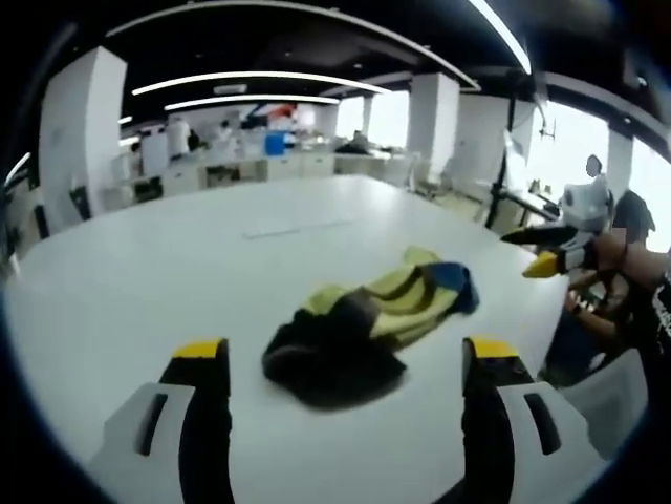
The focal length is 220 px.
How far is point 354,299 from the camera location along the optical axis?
11.09 inches

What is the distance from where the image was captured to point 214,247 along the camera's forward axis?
1.457ft

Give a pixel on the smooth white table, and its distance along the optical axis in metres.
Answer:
[157, 263], 0.361 metres

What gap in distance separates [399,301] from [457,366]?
0.432 ft

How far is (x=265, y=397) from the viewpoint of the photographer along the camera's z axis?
7.28 inches

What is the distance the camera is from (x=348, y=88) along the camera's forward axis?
535.6 centimetres

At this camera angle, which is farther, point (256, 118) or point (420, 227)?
point (256, 118)

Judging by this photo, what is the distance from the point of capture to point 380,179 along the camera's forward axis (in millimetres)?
2794

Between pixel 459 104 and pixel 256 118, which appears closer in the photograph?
pixel 459 104

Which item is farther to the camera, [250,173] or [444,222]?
[250,173]

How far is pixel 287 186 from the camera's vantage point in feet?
3.131

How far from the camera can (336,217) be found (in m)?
0.642

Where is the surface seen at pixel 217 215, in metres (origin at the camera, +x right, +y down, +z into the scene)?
(-0.390, -0.097, 0.606)

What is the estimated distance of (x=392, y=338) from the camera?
250 mm

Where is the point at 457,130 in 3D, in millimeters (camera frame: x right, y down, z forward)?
(2564, -2621, 4053)

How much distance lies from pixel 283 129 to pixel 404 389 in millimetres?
6433

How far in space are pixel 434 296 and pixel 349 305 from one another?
138mm

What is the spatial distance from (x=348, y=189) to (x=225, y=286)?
737 mm
